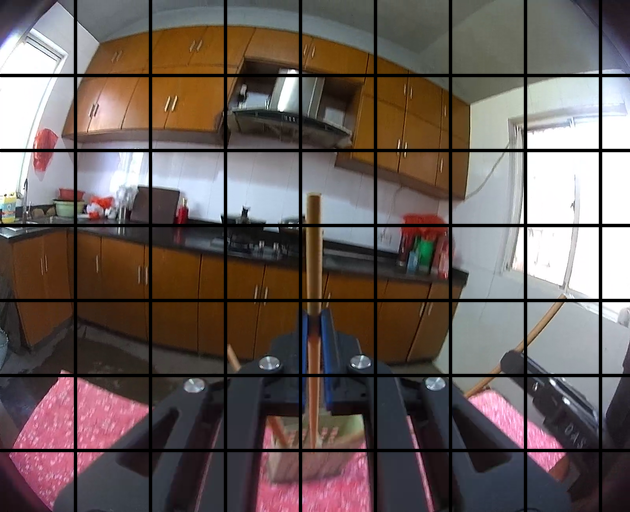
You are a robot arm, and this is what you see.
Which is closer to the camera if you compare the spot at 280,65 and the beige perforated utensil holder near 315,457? The beige perforated utensil holder near 315,457
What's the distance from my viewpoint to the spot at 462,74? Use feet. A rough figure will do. About 4 feet
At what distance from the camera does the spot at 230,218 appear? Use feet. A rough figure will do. About 5 feet
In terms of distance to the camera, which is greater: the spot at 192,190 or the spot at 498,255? The spot at 192,190
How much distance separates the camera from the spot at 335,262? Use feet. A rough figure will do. About 5 feet
